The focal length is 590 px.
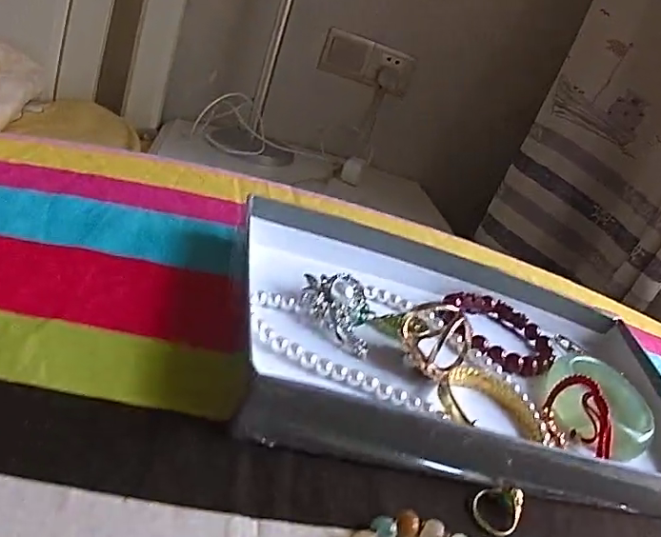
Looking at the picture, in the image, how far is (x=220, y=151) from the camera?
3.153ft

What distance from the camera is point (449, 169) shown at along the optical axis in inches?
47.75

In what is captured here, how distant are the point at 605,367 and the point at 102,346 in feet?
0.992

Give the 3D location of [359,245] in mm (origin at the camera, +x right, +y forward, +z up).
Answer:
(18, 365, 15)

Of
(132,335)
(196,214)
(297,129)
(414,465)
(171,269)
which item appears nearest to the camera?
(414,465)

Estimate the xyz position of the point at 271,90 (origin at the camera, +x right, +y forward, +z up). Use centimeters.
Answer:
(-9.9, 109.3, 34.4)

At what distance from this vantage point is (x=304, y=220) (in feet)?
1.161

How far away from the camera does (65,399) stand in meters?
0.197

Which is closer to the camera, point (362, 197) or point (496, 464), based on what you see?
point (496, 464)

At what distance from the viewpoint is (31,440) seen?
175mm

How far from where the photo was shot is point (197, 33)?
1.022m

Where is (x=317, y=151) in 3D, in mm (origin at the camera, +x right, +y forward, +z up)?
(-19, 1143, 230)

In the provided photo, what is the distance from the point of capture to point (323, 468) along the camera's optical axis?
214 mm

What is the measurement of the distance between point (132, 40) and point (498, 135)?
733mm

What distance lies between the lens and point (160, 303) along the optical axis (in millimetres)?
272

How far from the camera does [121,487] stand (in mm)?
173

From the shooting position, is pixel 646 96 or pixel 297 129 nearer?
pixel 646 96

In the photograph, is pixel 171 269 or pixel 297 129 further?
pixel 297 129

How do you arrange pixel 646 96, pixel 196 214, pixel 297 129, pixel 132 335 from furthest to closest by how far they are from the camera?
1. pixel 297 129
2. pixel 646 96
3. pixel 196 214
4. pixel 132 335

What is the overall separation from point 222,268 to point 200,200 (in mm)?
90

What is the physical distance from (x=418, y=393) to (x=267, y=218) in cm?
13.9

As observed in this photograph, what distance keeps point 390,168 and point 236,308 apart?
3.192 ft

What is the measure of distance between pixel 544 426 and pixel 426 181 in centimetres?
97.3
